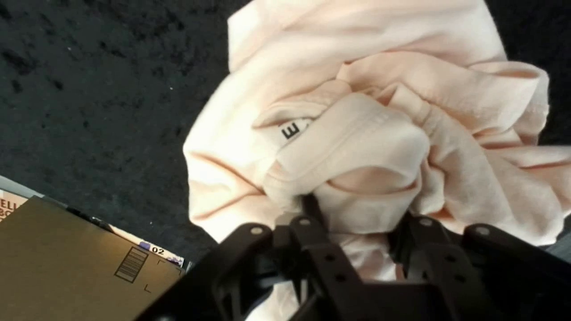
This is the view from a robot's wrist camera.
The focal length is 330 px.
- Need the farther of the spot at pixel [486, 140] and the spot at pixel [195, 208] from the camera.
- The spot at pixel [195, 208], by depth.
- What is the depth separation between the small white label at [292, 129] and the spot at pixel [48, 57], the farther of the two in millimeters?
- by 32 millimetres
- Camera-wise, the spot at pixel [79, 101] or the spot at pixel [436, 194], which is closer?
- The spot at pixel [436, 194] is closer.
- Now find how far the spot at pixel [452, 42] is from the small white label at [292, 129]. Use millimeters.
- They're about 77 millimetres apart.
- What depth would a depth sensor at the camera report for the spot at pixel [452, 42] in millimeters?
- 138 millimetres from the camera.
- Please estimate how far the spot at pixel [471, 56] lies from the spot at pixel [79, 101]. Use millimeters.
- About 204 millimetres.
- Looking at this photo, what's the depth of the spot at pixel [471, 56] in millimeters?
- Roughly 142 millimetres.
